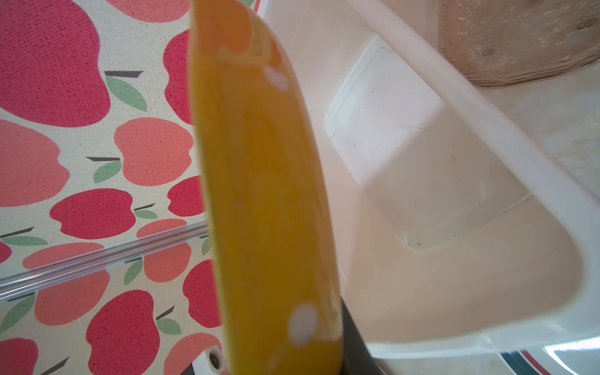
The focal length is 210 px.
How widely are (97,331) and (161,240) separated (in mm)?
228

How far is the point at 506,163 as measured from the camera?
105 millimetres

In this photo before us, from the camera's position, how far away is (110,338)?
0.51 metres

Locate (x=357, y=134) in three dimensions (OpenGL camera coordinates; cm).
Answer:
(9.3, 7.2, -36.5)

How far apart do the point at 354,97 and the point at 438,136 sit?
14.7 centimetres

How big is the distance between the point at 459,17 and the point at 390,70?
9.1 centimetres

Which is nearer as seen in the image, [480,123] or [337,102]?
[480,123]

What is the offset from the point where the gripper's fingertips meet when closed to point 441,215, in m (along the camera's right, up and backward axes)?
(0.187, 0.005, -0.189)

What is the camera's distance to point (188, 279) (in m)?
0.64

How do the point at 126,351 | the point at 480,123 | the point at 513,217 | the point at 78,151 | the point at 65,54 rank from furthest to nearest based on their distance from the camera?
the point at 126,351 → the point at 78,151 → the point at 65,54 → the point at 513,217 → the point at 480,123

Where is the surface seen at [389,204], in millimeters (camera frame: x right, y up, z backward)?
(136, -38, -335)

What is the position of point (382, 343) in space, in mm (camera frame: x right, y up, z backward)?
(67, -131, -179)

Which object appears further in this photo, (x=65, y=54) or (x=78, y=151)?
(x=78, y=151)

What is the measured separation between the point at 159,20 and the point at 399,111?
36.1 centimetres

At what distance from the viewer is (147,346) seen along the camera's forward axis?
523 mm

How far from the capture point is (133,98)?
0.35 m

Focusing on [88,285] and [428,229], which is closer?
[428,229]

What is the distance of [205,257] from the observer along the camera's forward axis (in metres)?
0.70

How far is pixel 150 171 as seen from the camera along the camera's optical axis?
47.2 cm

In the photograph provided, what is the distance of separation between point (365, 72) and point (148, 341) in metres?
0.76

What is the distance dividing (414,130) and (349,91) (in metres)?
0.13

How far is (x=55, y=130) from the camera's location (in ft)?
1.07

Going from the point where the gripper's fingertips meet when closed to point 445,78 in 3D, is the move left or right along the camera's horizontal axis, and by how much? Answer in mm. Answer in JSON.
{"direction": "right", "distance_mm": 78}

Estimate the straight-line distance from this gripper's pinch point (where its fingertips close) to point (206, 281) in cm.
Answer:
69.0

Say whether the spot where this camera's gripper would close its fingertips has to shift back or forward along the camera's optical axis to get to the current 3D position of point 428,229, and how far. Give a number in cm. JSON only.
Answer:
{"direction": "forward", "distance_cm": 20.3}

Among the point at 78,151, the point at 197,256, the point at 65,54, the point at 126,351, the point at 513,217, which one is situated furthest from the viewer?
the point at 197,256

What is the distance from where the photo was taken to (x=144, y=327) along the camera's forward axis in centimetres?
54.0
